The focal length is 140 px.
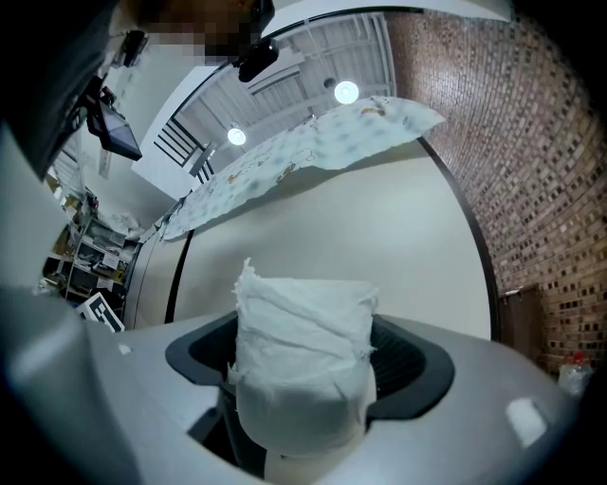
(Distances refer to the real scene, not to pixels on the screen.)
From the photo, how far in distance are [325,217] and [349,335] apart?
8.72 inches

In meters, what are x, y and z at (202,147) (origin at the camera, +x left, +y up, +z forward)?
(2.329, 2.184, 2.539)

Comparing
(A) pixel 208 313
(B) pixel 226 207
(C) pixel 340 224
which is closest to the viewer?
(C) pixel 340 224

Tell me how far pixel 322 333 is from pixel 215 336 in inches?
2.00

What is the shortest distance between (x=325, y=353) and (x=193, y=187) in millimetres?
3182

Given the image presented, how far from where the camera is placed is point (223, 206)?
1.510ft

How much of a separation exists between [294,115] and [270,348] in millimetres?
4481

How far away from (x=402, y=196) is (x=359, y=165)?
4.81 inches

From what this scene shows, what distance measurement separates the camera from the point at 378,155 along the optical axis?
0.264 metres

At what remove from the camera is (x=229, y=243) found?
0.378 meters

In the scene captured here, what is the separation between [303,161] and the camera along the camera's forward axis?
29.8 cm

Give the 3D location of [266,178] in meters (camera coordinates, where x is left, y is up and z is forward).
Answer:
(0.111, 0.187, 0.396)

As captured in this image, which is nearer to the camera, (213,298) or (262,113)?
(213,298)

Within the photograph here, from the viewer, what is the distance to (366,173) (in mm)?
260

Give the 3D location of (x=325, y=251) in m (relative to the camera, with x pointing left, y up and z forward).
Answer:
(-0.037, -0.016, 0.235)

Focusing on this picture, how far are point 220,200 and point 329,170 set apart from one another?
1.430ft

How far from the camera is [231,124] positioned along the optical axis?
3.119 metres

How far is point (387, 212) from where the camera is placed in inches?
8.26

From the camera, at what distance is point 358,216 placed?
23.3 cm

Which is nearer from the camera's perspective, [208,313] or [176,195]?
[208,313]

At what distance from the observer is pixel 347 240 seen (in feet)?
0.736

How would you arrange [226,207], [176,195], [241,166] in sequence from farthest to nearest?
1. [176,195]
2. [241,166]
3. [226,207]

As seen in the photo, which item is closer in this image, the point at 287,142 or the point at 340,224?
the point at 340,224
